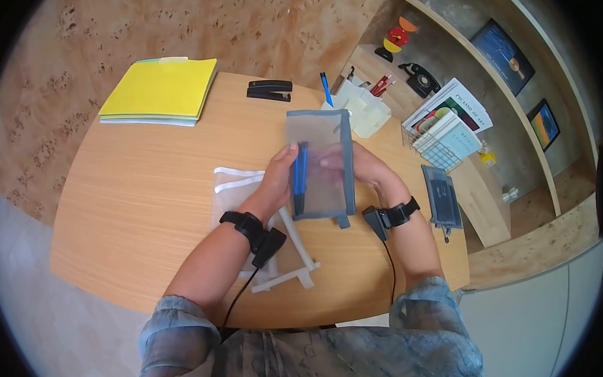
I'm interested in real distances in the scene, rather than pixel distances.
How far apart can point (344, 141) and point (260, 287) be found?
0.289 m

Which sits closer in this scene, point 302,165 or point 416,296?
point 416,296

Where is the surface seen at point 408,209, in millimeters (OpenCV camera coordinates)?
(191, 36, 333)

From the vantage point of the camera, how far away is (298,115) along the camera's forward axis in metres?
0.375

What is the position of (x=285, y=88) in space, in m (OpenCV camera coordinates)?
(-0.042, -0.262, 0.495)

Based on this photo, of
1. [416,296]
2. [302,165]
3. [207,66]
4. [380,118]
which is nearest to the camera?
[416,296]

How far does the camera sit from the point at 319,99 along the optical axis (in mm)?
568

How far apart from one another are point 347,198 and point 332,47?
1.068 metres

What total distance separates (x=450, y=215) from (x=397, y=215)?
383 mm

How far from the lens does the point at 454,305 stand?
21.5cm

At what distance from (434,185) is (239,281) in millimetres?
632

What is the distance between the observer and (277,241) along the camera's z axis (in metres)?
0.337

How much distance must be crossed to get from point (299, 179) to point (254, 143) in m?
0.165

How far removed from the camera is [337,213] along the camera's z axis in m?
0.381

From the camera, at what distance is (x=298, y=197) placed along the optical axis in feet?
1.293

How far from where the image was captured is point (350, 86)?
18.77 inches

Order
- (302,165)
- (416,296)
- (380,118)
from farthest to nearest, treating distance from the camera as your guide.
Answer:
(380,118) → (302,165) → (416,296)

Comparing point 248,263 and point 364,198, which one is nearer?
point 248,263

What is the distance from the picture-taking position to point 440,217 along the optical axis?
536mm

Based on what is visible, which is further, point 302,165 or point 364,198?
point 364,198

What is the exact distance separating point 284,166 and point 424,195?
18.72 inches

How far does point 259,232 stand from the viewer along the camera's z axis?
0.319 meters

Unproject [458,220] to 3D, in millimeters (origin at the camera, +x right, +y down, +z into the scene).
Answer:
(544, 107, 560)
